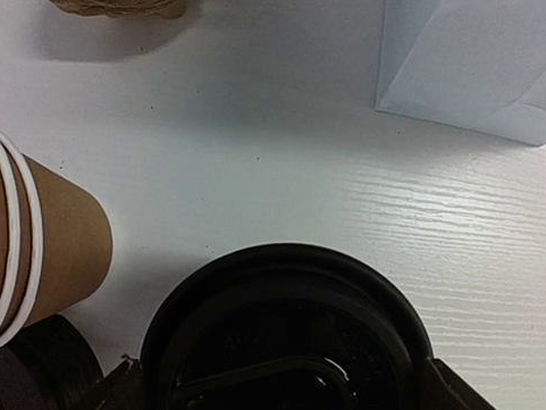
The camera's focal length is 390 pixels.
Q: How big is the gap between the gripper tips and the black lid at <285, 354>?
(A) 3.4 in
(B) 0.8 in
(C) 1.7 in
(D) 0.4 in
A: (D)
